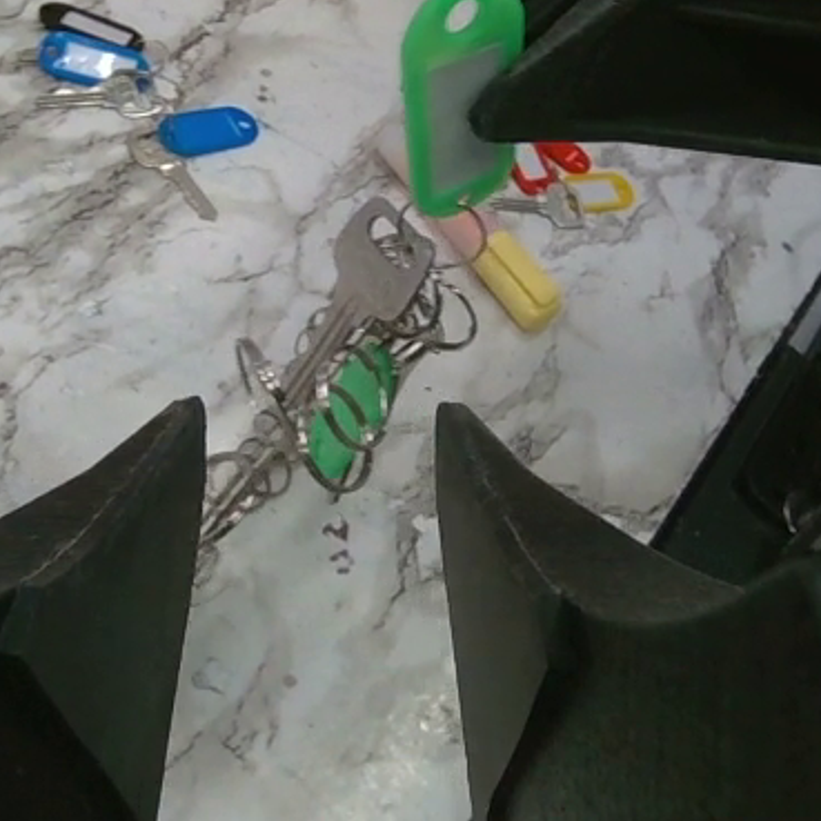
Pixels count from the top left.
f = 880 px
Question: If this photo were mirrored horizontally, would the blue key @ <201, 132> appear to the left or right of the green tag @ <452, 56>?
Answer: right

Question: Would the blue key @ <201, 132> have to shift left in the image to move horizontally toward the green tag @ <452, 56>?
Answer: no

Question: If they were matching objects, which would take up fewer pixels in this wrist-camera shot, the blue key @ <201, 132> or the green tag @ <452, 56>?
Answer: the blue key

